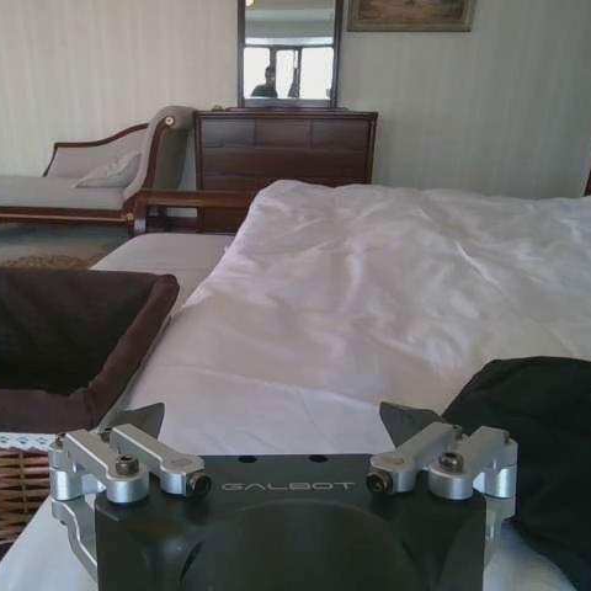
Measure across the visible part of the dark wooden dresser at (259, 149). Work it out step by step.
Real size ≈ 109.6 cm
Edge pixels: (196, 151), (374, 147)
Size in the image = sqrt((374 - 196)^2 + (151 - 147)^2) = 178 px
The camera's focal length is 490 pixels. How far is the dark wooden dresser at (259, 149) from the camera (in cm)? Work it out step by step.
Depth = focal length * real size / size in the image = 490 * 109.6 / 178 = 301.7 cm
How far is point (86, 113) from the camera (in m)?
3.472
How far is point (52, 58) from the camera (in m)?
3.363
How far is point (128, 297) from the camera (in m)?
0.631
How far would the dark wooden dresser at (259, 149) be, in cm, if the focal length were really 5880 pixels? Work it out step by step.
Depth = focal length * real size / size in the image = 5880 * 109.6 / 178 = 3620.5 cm
